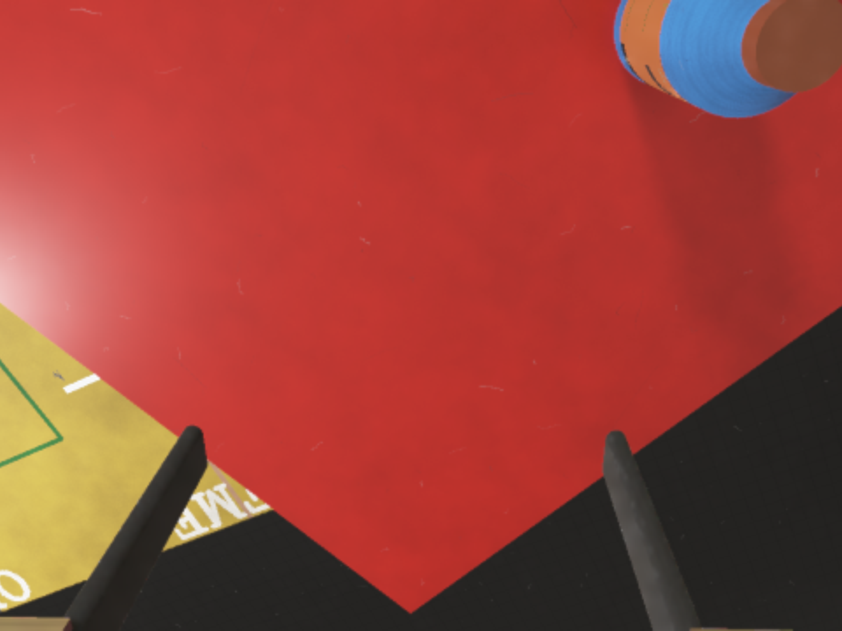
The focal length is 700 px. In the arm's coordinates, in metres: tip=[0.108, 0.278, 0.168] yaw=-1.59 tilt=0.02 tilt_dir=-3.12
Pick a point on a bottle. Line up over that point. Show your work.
Bottle: at (732, 49)
Going straight down, the gripper lands at: (435, 169)
Error right in the picture: about 0.107 m
Error up in the picture: about 0.072 m
Picture right, in the arm's axes = (cos(yaw), sin(yaw)) = (cos(-1.59), sin(-1.59)) = (-0.019, -1.000)
Picture up, in the arm's axes = (-sin(yaw), cos(yaw)) = (1.000, -0.019)
Move = error right * picture right + error up * picture up = 0.107 * (-0.019, -1.000) + 0.072 * (1.000, -0.019) = (0.070, -0.108) m
Goal = tip + move = (0.108, 0.278) + (0.070, -0.108) = (0.178, 0.170) m
Distance to move = sqrt(0.070^2 + (-0.108)^2) = 0.129 m
Lined up before the move (within 0.02 m)? 0.129 >= 0.02, so no
